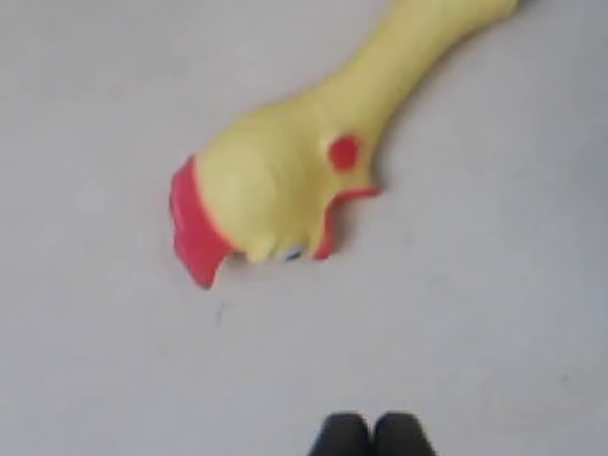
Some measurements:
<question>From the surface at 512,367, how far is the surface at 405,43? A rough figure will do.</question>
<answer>5 in</answer>
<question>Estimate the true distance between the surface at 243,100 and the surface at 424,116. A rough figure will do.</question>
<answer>3 in</answer>
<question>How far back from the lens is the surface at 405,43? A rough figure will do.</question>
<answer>12 in</answer>
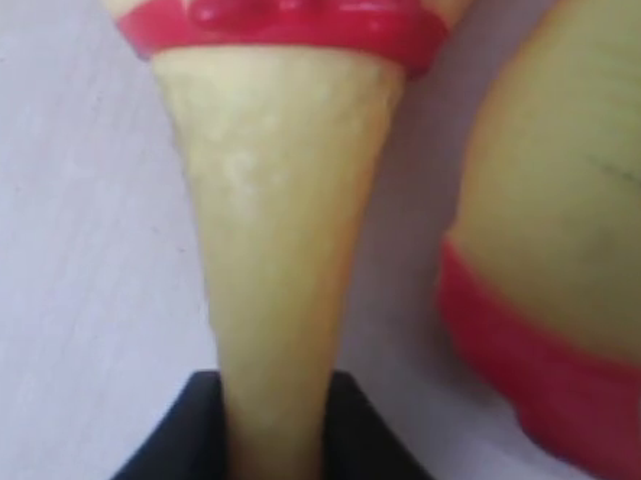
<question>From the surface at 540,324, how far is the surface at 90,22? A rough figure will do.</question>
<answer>5 in</answer>
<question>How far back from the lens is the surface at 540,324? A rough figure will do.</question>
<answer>4 in</answer>
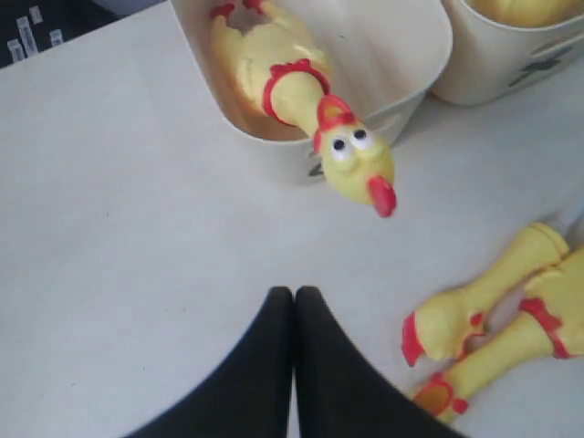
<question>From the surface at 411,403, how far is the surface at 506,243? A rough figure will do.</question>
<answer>15 in</answer>
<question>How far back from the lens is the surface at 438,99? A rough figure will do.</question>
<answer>18 in</answer>
